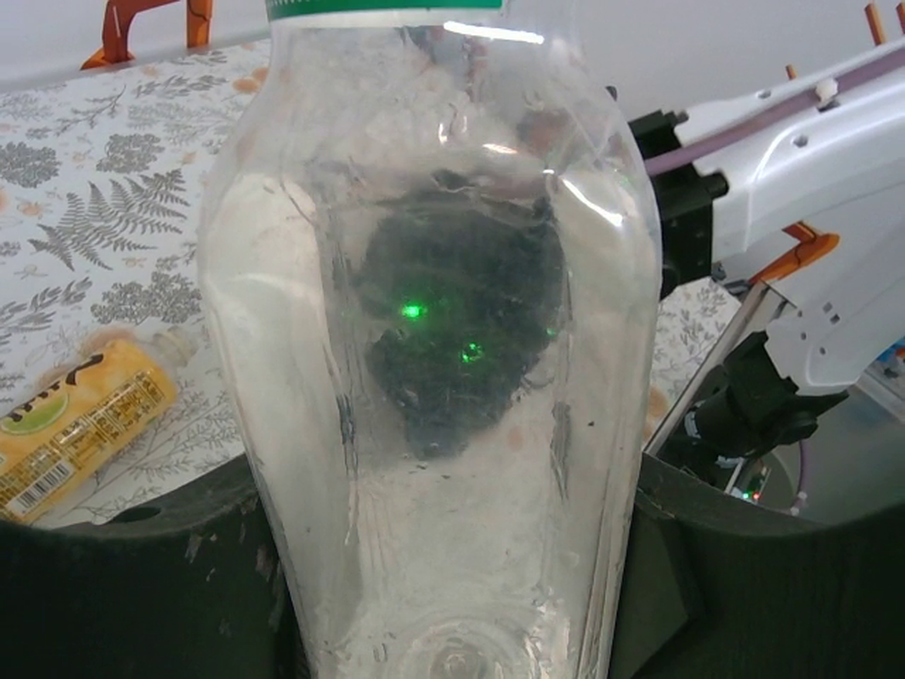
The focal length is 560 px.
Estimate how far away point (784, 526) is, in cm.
6.7
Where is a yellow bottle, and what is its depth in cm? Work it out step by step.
Pixel: (78, 418)
Edge pixels: (56, 380), (115, 453)
Apparent size = √((115 - 56)² + (453 - 380)²) = 94 px
Real size ≈ 6.0 cm
Depth = focal length · real size / apparent size = 560 · 6.0 / 94 = 35.7 cm
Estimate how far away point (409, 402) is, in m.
0.077
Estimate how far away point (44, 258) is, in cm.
46.7
